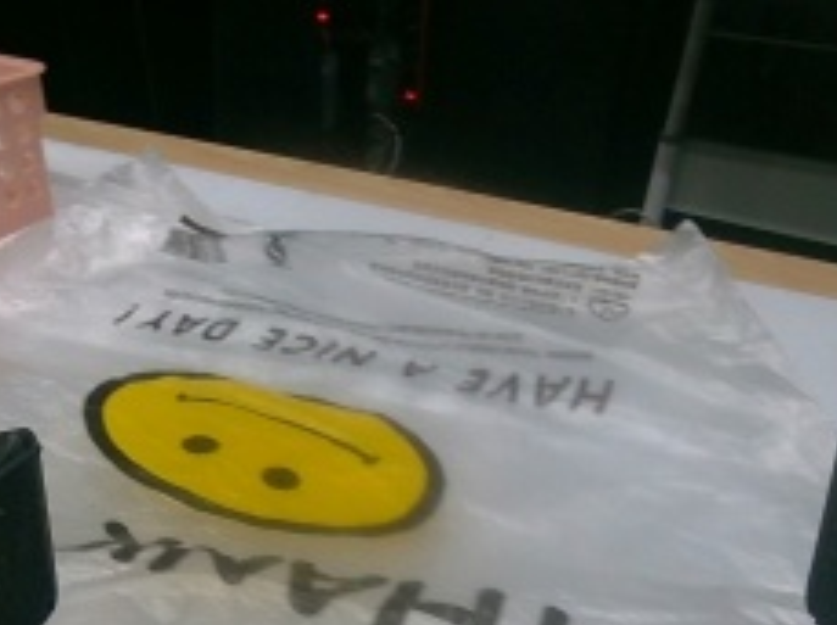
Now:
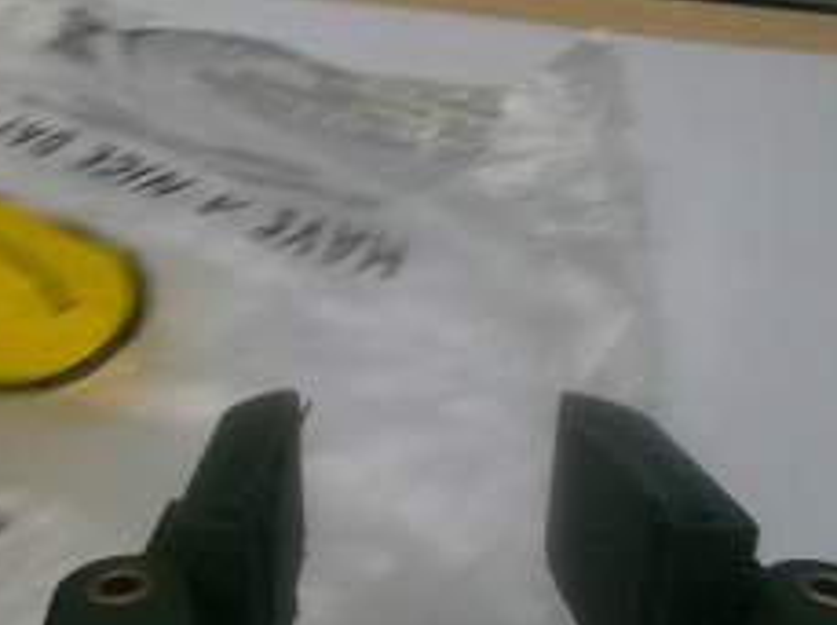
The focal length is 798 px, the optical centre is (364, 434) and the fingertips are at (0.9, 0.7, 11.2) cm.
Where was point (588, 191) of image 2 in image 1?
[727, 334]
